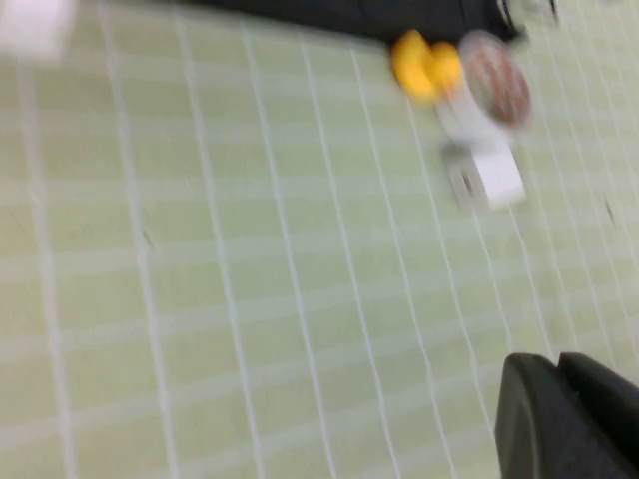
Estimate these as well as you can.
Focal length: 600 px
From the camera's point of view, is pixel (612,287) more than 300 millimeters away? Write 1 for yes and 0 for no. 1
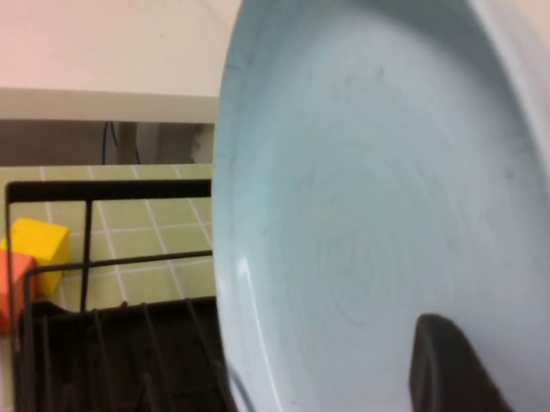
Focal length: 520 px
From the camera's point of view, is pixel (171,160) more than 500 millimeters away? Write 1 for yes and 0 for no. 1
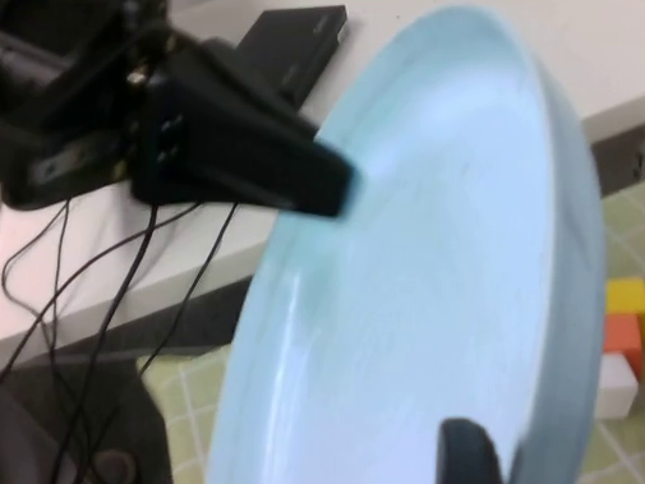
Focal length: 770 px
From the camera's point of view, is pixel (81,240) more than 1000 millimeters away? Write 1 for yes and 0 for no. 0
